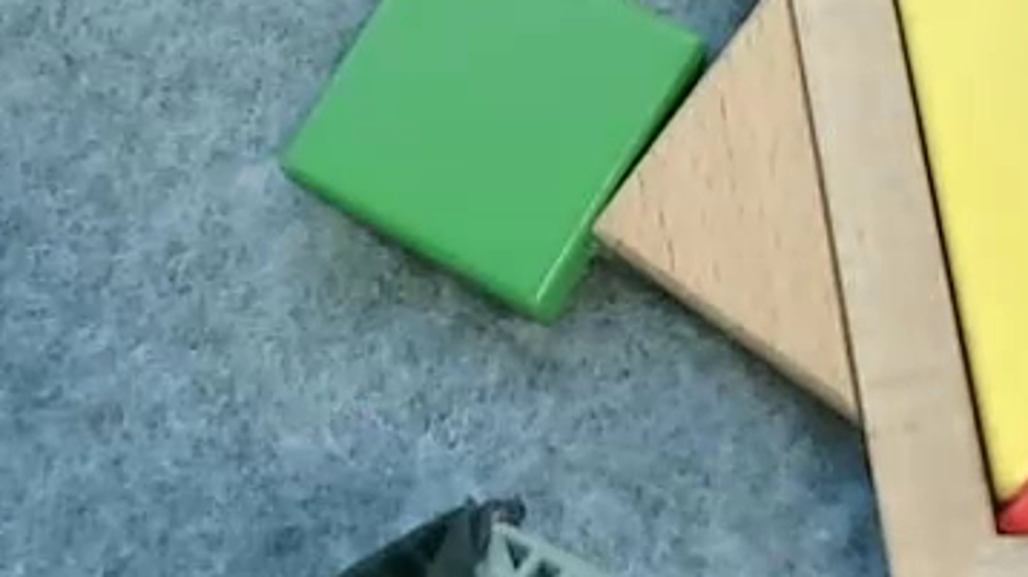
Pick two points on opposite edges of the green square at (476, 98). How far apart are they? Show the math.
Physical span ≈ 3.5 cm
Opposite edges: (362, 34), (620, 179)
Apparent span = √((620 - 362)² + (179 - 34)²) = 296 px
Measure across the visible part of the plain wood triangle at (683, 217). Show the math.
Physical span ≈ 2.4 cm
Opposite edges: (598, 232), (821, 195)
Apparent span = √((821 - 598)² + (232 - 195)²) = 226 px
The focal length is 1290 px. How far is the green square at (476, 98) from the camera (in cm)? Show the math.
Distance = focal length · physical span / apparent span = 1290 · 3.5 / 296 = 15.3 cm
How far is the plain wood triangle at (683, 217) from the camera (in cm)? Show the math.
Distance = focal length · physical span / apparent span = 1290 · 2.4 / 226 = 13.7 cm
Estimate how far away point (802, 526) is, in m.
0.139
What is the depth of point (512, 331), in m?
0.152
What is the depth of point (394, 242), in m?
0.158
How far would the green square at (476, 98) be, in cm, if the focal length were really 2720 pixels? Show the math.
Distance = focal length · physical span / apparent span = 2720 · 3.5 / 296 = 32.2 cm
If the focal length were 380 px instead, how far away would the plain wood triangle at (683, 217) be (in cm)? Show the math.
Distance = focal length · physical span / apparent span = 380 · 2.4 / 226 = 4.0 cm
